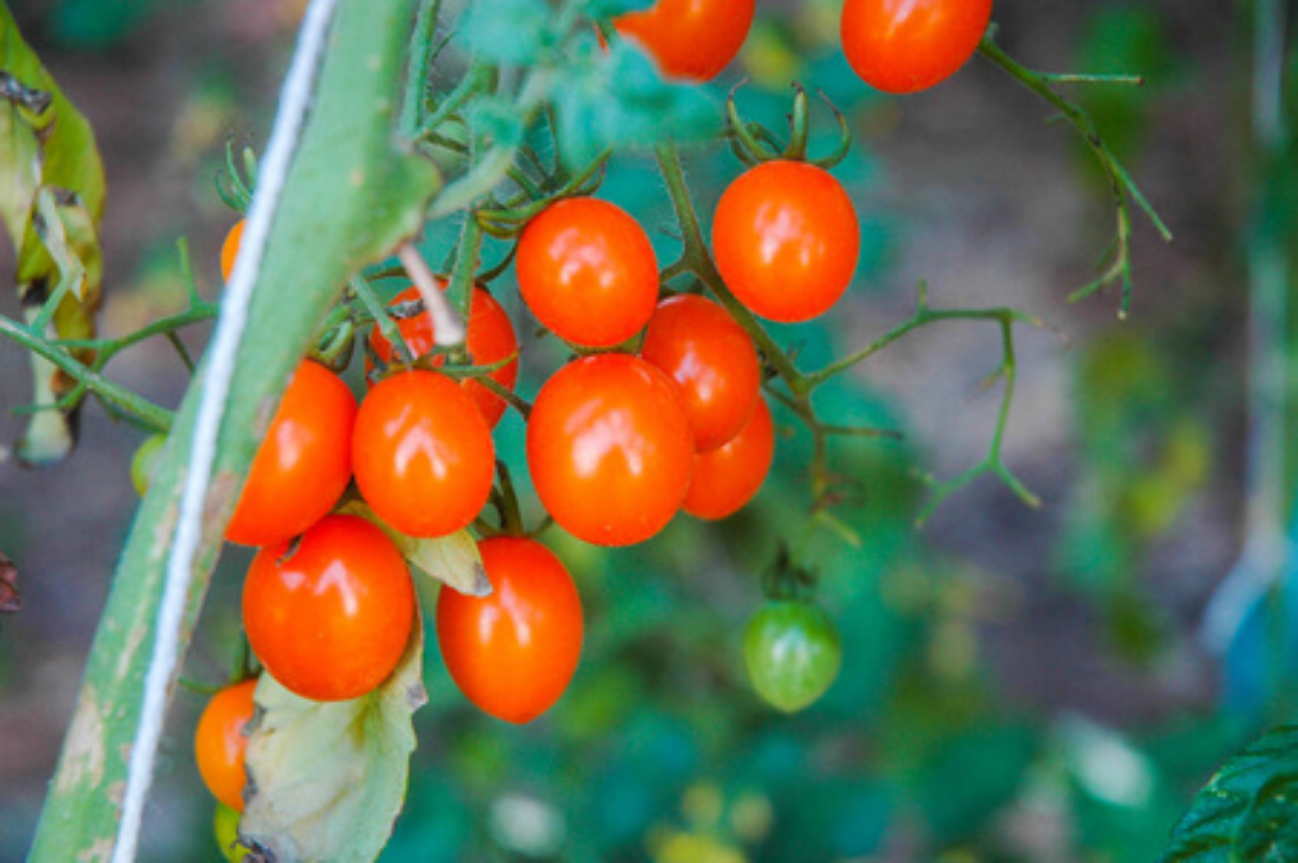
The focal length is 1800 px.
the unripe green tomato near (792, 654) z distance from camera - 13.4 in
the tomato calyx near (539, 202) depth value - 10.3 in
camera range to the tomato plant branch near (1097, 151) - 11.5 in
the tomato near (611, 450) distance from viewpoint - 10.2 in
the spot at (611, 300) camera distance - 10.3 in
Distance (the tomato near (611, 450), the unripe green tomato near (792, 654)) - 3.7 in
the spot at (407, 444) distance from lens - 9.7 in
